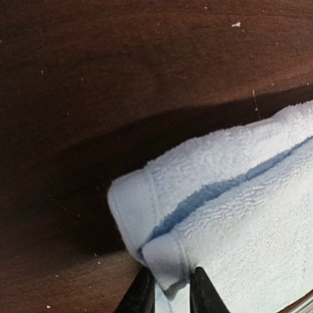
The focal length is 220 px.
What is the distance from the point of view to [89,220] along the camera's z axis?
100mm

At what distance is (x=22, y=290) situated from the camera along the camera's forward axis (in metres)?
0.10

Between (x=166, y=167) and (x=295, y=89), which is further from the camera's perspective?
(x=295, y=89)

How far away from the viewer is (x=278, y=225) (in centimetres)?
11.0

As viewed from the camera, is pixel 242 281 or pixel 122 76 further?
pixel 242 281

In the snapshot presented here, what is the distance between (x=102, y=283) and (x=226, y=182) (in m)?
0.09

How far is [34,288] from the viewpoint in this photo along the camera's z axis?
0.10 m

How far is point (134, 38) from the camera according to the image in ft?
0.28

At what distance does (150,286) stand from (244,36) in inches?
4.80

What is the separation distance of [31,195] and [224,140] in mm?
90

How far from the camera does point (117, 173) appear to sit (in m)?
0.10

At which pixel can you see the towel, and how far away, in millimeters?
[269,195], 91 millimeters

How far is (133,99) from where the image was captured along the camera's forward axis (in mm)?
91

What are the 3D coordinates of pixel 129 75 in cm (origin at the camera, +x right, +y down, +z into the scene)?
(-1.2, -3.4, 8.8)

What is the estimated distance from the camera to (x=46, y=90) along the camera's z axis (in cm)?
8.2

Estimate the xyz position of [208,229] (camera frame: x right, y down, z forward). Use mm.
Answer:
(21, 30, 85)

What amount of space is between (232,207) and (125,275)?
73 mm
